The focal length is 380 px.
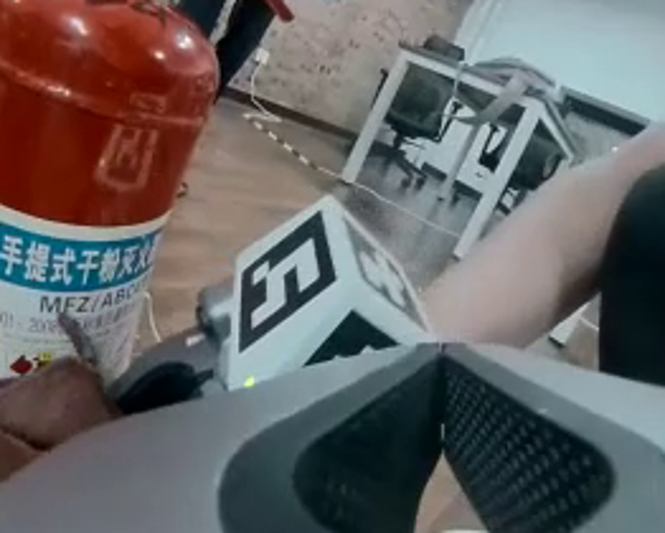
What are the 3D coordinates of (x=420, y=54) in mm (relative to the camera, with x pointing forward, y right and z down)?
(1297, 306, -812)

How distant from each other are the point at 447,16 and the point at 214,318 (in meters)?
3.42

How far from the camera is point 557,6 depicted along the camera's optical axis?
7.256ft

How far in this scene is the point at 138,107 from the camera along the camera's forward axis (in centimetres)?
12.6

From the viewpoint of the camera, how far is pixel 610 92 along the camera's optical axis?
82.31 inches

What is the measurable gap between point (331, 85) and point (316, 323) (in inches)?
106.53

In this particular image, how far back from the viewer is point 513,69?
1.04m

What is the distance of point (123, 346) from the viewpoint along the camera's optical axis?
189 millimetres

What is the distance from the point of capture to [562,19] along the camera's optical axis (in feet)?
7.24

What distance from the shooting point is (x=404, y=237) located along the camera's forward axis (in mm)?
1253

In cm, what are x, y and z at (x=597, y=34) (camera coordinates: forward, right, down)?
(205.6, 195.6, -173.0)

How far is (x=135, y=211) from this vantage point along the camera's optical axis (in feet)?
0.50

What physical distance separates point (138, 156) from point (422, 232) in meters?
1.34

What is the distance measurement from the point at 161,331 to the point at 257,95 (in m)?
2.13

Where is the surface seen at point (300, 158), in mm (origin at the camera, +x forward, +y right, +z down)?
(1646, -149, -457)

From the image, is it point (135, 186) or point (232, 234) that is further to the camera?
point (232, 234)

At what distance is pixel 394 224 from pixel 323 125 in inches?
64.59

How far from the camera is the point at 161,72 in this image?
0.405 ft
